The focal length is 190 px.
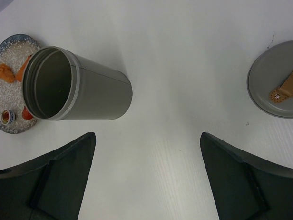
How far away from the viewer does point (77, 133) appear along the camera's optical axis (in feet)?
1.426

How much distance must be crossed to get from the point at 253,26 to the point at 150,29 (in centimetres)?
18.1

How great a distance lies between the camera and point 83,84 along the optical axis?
252 millimetres

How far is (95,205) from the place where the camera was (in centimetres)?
40.6

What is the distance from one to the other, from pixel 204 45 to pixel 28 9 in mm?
507

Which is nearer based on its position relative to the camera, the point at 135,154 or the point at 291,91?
the point at 291,91

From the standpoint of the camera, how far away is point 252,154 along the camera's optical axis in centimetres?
9.6

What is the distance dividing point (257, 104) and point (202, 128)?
9.3 centimetres

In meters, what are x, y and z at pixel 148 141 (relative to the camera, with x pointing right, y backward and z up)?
(0.003, -0.359, -0.062)

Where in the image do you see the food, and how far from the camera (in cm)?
(5, 73), 51.2 cm

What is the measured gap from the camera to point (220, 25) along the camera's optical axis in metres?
0.312

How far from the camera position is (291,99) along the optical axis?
24.8 cm

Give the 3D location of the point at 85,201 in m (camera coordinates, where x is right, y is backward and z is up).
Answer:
(-0.138, -0.419, -0.207)

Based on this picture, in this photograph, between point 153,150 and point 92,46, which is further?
point 92,46

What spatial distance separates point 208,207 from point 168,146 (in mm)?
121

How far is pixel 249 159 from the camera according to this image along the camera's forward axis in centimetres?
8.9

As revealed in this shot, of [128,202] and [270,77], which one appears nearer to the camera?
[270,77]

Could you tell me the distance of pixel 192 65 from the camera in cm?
32.9
